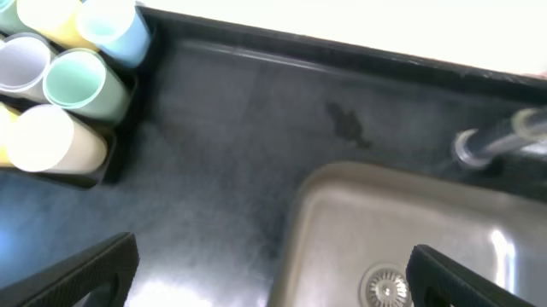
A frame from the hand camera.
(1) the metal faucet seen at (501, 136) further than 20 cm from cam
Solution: yes
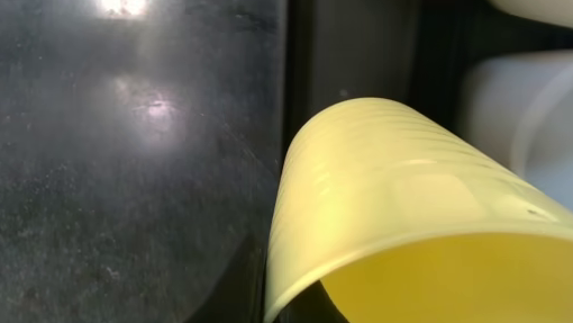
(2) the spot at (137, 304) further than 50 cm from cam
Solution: no
